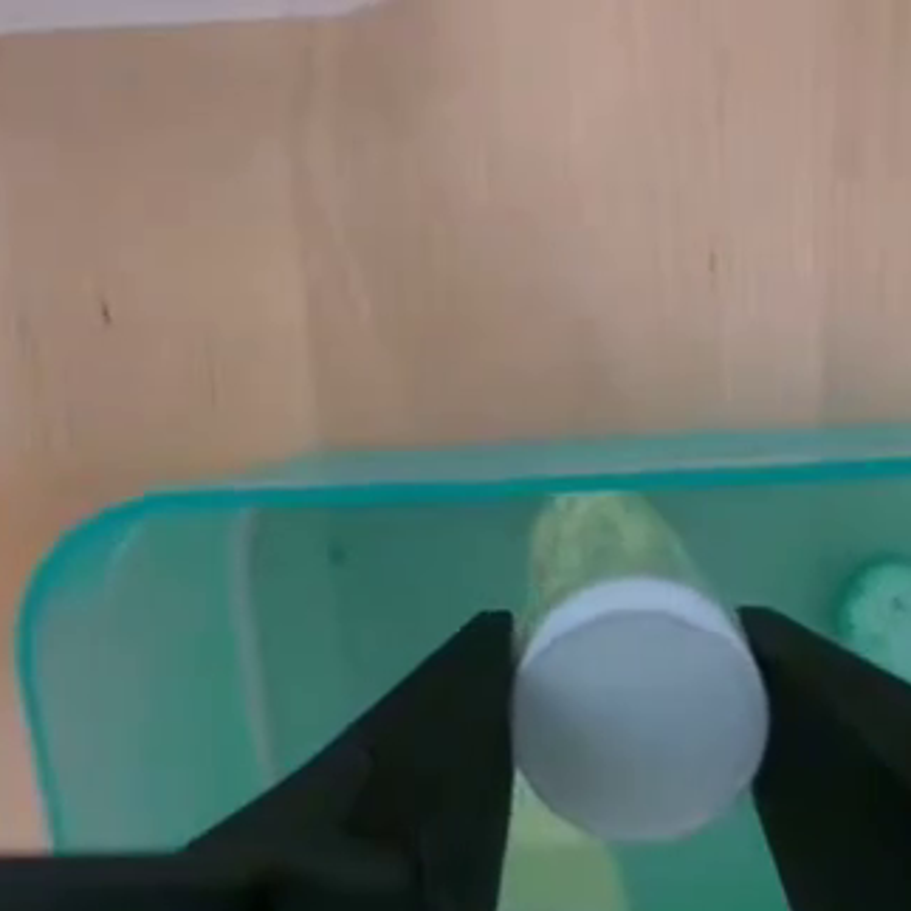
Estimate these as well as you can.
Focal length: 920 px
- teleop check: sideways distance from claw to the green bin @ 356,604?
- 4.4 cm left or so.
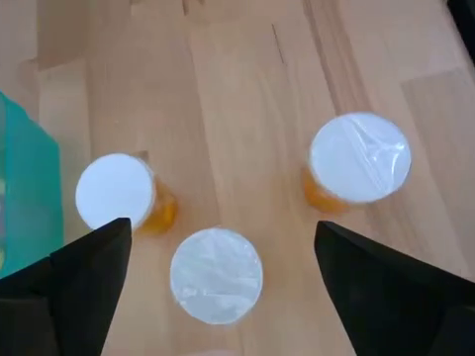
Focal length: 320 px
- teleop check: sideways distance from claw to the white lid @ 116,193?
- 5.5 cm left or so.
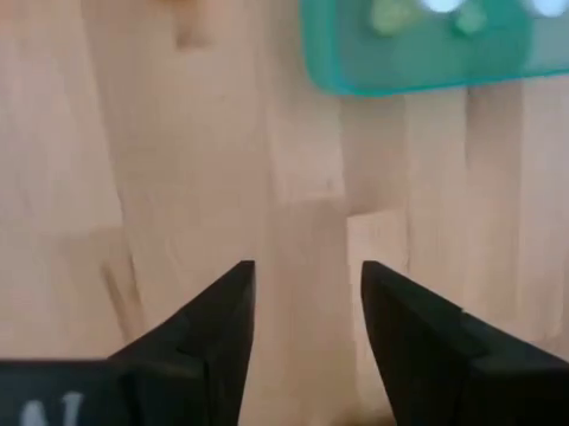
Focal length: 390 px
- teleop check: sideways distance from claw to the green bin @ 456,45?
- 10.6 cm right or so.
